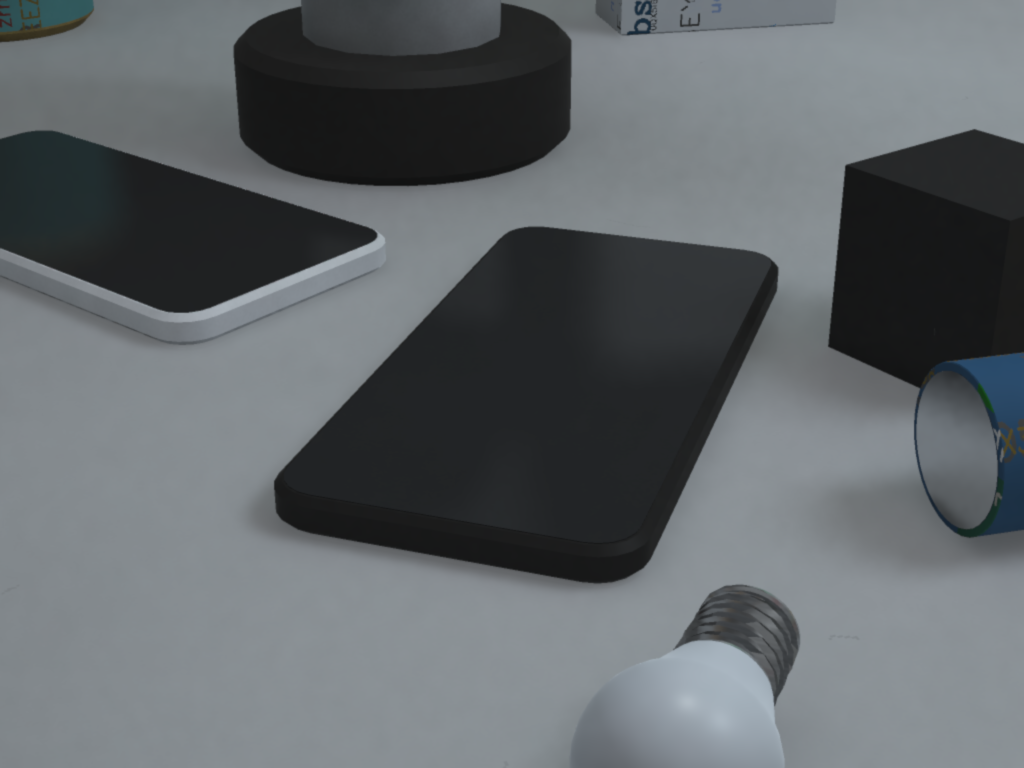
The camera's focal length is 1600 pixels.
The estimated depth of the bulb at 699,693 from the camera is 211mm.
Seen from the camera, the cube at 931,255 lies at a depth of 345mm.
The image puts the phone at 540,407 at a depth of 332mm.
